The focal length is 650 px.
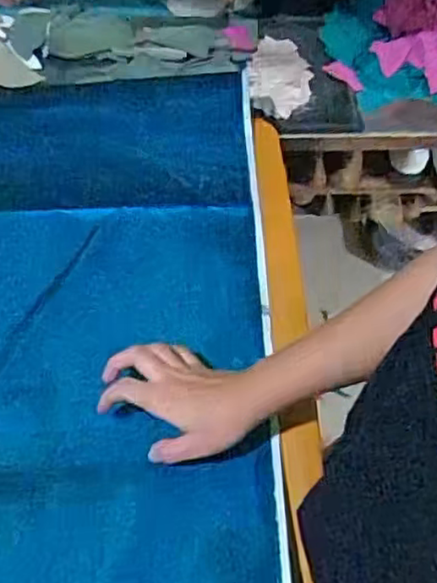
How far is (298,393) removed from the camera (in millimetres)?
518

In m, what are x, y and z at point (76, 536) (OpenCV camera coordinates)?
(-0.111, 0.193, 0.558)

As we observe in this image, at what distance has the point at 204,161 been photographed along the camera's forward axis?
0.76 meters

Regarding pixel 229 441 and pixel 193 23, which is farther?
pixel 193 23

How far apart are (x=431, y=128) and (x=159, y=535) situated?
679mm

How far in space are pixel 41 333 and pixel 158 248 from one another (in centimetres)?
14.0

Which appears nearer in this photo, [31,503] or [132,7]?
[31,503]

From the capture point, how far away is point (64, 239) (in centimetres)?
69.2

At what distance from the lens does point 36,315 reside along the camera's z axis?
25.88 inches

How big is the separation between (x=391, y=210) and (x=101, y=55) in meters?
0.69

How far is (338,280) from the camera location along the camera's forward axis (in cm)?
149.1

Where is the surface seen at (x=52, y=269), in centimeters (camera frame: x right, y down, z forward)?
(-16.4, -2.3, 67.3)

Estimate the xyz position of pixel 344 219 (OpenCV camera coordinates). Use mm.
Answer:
(265, -152, 1349)

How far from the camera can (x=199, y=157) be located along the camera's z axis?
0.76 m

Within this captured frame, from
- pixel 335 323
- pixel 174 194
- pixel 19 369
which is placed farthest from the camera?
pixel 174 194

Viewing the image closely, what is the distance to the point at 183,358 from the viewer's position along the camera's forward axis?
1.939ft

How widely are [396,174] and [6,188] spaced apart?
674 millimetres

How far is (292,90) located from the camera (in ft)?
2.99

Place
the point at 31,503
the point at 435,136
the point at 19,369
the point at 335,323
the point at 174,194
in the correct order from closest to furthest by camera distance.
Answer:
the point at 335,323 < the point at 31,503 < the point at 19,369 < the point at 174,194 < the point at 435,136

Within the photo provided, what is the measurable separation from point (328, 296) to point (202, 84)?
823mm

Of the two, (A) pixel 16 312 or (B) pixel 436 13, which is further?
(B) pixel 436 13

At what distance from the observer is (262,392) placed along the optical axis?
52.5cm

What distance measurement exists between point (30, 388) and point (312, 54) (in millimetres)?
651
